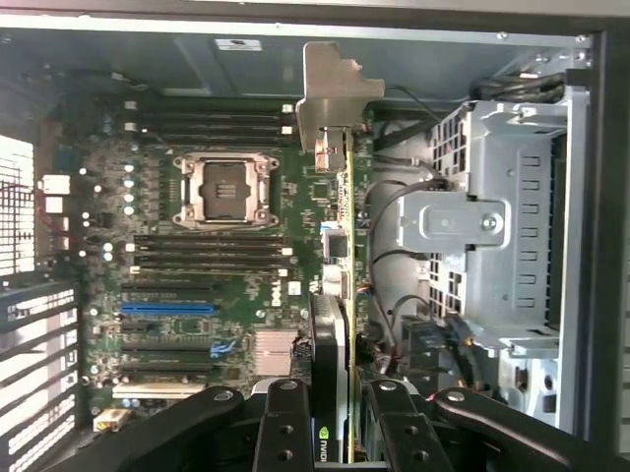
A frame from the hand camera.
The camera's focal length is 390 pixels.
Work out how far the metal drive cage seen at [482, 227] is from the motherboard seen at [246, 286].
0.222 m

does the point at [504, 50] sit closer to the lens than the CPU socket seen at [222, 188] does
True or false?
True

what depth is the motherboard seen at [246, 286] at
0.384 m

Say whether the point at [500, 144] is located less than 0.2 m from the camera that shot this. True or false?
False

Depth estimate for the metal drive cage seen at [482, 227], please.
0.307 m

